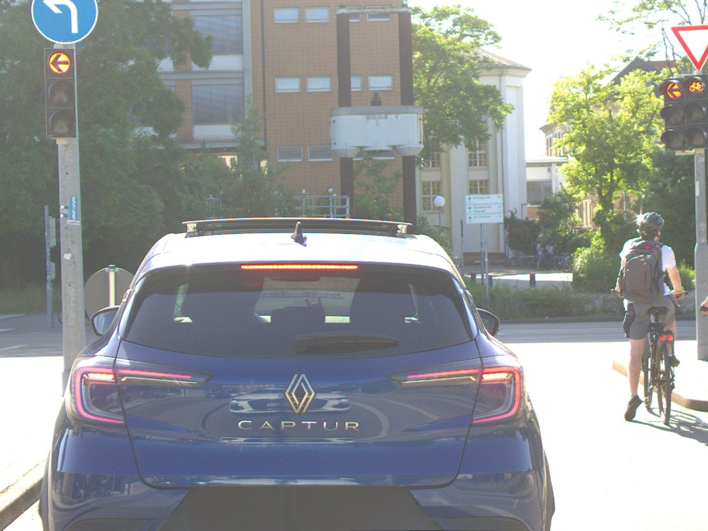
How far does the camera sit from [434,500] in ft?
16.0

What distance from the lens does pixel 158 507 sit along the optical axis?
4.85 m

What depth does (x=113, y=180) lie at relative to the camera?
54.6m

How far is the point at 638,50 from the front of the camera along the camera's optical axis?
230 ft

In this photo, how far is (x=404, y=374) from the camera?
4930mm

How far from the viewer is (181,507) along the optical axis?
15.9 ft

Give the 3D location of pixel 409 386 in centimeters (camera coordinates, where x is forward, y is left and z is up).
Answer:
(491, -18, -39)

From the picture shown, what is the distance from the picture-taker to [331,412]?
4.83 meters

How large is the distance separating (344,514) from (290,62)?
7533cm

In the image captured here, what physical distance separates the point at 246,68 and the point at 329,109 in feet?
16.1

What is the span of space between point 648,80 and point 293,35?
18524 millimetres

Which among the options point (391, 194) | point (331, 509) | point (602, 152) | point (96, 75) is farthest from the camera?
point (602, 152)

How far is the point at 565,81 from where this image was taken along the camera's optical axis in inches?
3083

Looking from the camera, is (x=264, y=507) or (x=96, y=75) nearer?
(x=264, y=507)

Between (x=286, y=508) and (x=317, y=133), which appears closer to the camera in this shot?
(x=286, y=508)

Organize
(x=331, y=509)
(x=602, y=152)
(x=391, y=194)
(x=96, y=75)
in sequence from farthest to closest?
(x=602, y=152), (x=391, y=194), (x=96, y=75), (x=331, y=509)

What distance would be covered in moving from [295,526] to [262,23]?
75683mm

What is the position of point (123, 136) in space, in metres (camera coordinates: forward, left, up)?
(53.09, 8.07, 4.48)

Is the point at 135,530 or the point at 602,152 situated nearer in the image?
the point at 135,530

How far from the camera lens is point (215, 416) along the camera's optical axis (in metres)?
4.86

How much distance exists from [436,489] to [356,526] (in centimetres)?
29

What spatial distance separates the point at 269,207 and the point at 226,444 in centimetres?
3634

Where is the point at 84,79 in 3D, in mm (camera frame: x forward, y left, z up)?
(55211, 9808, 6742)
